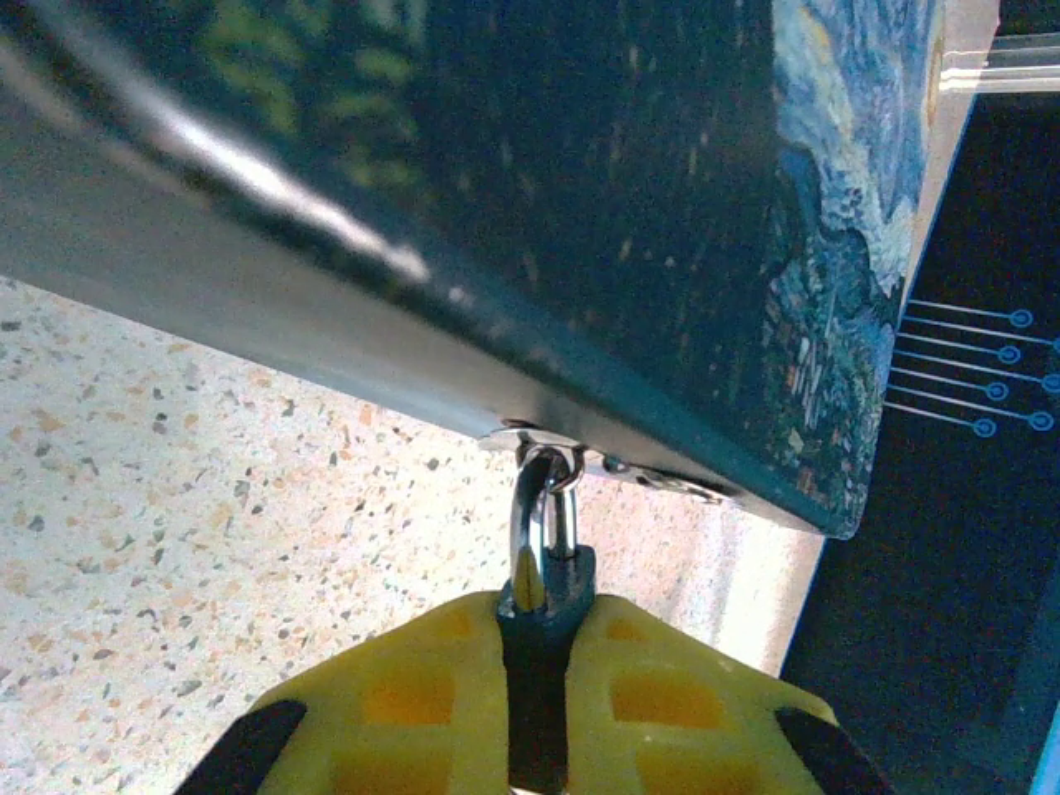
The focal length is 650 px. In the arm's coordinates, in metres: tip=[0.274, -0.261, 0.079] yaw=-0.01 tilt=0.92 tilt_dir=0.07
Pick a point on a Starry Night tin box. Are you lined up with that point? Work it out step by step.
Starry Night tin box: pixel (663, 199)
Going straight down, the gripper lands at: (278, 485)
Error right in the picture: about -0.008 m, after correcting for the viewing angle (in raw pixels, the point is right of the landing spot)
Error up in the picture: about 0.063 m
Picture right, in the arm's axes = (cos(yaw), sin(yaw)) = (cos(-0.01), sin(-0.01)) = (1.000, -0.010)
Picture up, in the arm's axes = (-sin(yaw), cos(yaw)) = (0.010, 1.000)
Move = error right * picture right + error up * picture up = -0.008 * (1.000, -0.010) + 0.063 * (0.010, 1.000) = (-0.007, 0.063) m
Target = tip + move = (0.274, -0.261) + (-0.007, 0.063) = (0.267, -0.198) m
Length of the move = sqrt((-0.007)^2 + 0.063^2) = 0.063 m
Lined up (within 0.02 m)? 0.063 >= 0.02, so no
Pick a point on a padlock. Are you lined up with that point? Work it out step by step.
Padlock: pixel (552, 560)
Going straight down, the gripper lands at: (278, 485)
Error right in the picture: about 0.000 m
Error up in the picture: about 0.015 m, after correcting for the viewing angle (in raw pixels, the point is below the landing spot)
Picture right, in the arm's axes = (cos(yaw), sin(yaw)) = (cos(-0.01), sin(-0.01)) = (1.000, -0.010)
Picture up, in the arm's axes = (-sin(yaw), cos(yaw)) = (0.010, 1.000)
Move = error right * picture right + error up * picture up = 0.000 * (1.000, -0.010) + 0.015 * (0.010, 1.000) = (0.000, 0.015) m
Target = tip + move = (0.274, -0.261) + (0.000, 0.015) = (0.274, -0.246) m
Length of the move = sqrt(0.000^2 + 0.015^2) = 0.015 m
Lined up (within 0.02 m)? 0.015 < 0.02, so yes
